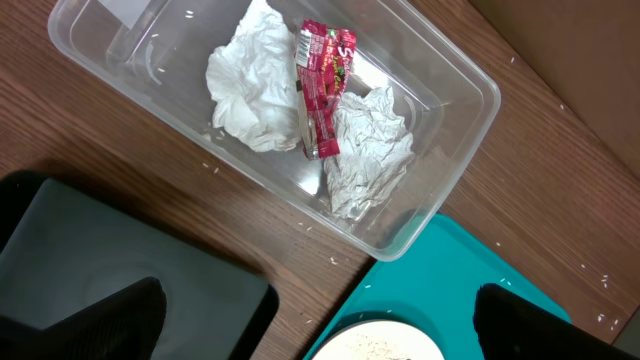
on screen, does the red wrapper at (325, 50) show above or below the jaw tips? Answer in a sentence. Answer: In the shot, the red wrapper at (325, 50) is above the jaw tips.
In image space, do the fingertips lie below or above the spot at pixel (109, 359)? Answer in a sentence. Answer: The fingertips appear above the spot at pixel (109, 359) in the photo.
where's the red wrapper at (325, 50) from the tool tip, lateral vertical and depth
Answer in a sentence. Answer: In the end effector's own frame, reaching the red wrapper takes a move of 0.2 inches to the right, 1.9 inches up and 11.0 inches forward.
